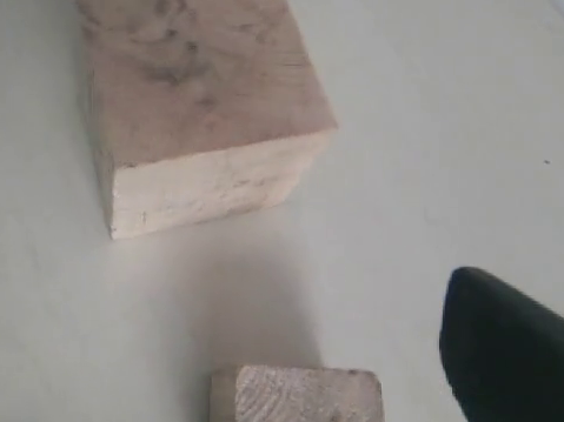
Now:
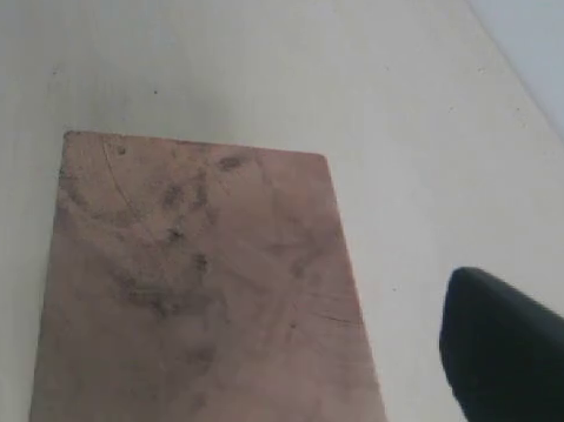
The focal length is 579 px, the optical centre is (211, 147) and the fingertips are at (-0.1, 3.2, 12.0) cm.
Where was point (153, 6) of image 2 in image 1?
out of view
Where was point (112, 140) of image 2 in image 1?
out of view
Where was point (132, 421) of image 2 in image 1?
[172, 143]
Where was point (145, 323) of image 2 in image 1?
[165, 89]
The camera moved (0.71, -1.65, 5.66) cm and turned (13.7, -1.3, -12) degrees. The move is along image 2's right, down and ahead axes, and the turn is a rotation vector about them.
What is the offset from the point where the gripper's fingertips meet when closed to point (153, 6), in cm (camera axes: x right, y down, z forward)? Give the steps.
In image 1: out of view, so can't triangulate
Depth ≈ 29.9 cm
Right of the camera = (x - centre x) * depth / focal length = (153 - 211) * 29.9 / 579 = -3.0 cm
Down from the camera = (y - centre y) * depth / focal length = (6 - 147) * 29.9 / 579 = -7.3 cm
From the fingertips = (right, down, depth) - fingertips = (-3.0, -7.3, 29.9) - (-0.1, 3.2, 12.0) = (-2.9, -10.5, 17.9) cm
Between the fingers? no
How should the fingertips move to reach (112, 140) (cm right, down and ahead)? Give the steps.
In image 1: out of view, so can't triangulate
Depth ≈ 15.7 cm
Right of the camera = (x - centre x) * depth / focal length = (112 - 211) * 15.7 / 579 = -2.7 cm
Down from the camera = (y - centre y) * depth / focal length = (140 - 147) * 15.7 / 579 = -0.2 cm
From the fingertips = (right, down, depth) - fingertips = (-2.7, -0.2, 15.7) - (-0.1, 3.2, 12.0) = (-2.6, -3.4, 3.7) cm
Between the fingers? no
